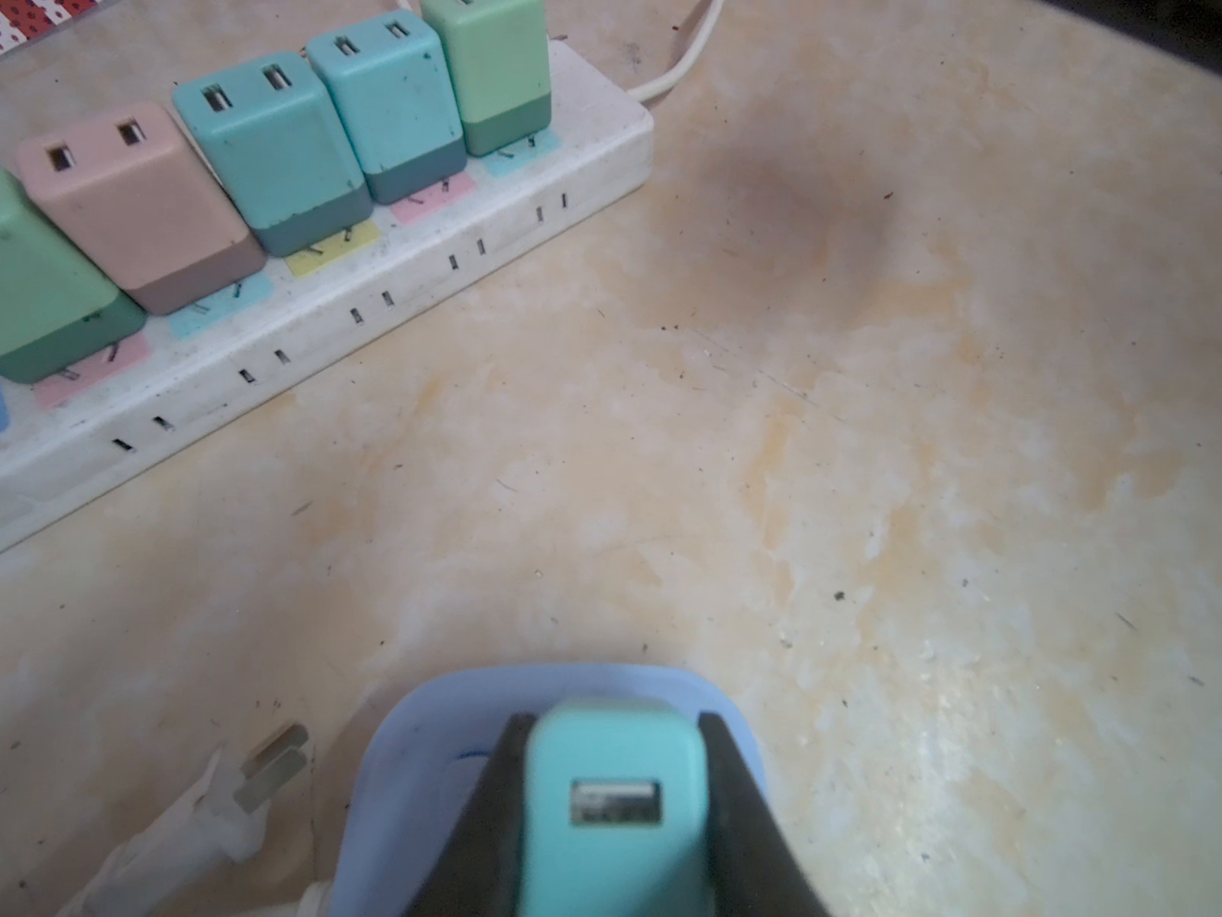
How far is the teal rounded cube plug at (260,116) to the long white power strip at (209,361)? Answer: 7.4 centimetres
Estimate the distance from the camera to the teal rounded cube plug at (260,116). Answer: 15.3 centimetres
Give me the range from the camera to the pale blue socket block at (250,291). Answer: 18.1 centimetres
